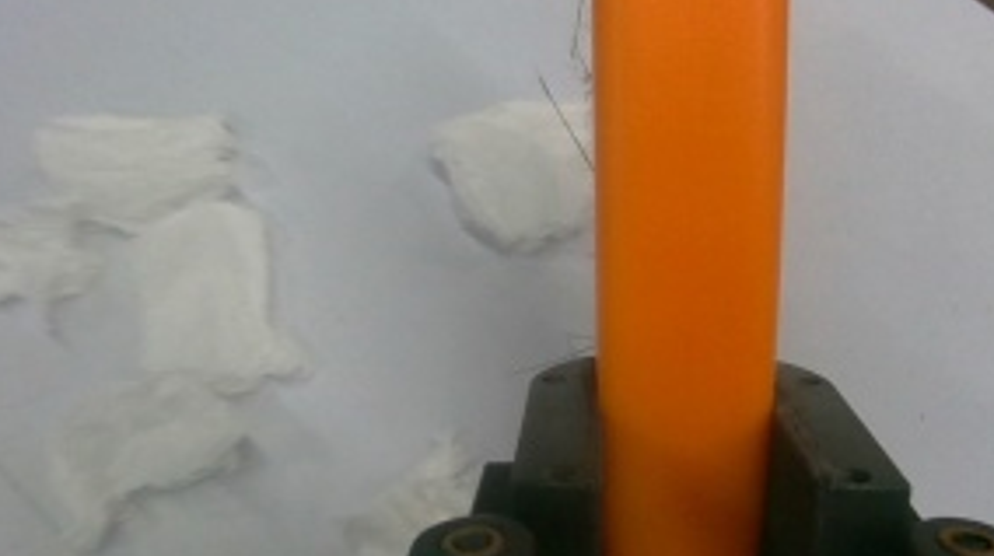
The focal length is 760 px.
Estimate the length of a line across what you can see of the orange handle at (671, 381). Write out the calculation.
Physical span ≈ 2.0 cm
Edge pixels: (600, 381), (771, 381)
Span in pixels = 771 − 600 = 171 px
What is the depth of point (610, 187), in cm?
8.6
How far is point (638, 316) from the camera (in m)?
0.09
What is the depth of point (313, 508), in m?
0.19
